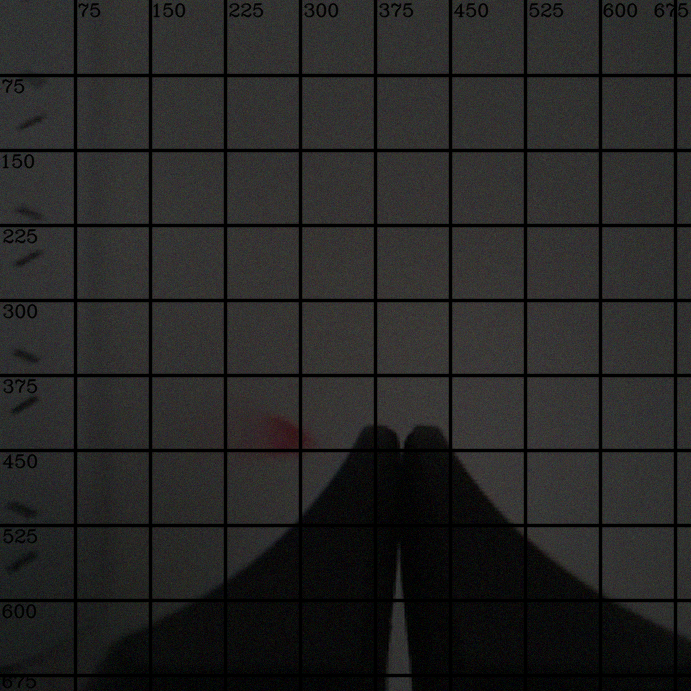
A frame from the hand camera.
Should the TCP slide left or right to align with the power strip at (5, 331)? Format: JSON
{"estimate": "left"}
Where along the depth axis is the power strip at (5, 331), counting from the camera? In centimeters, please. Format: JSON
{"estimate_cm": 20.6}
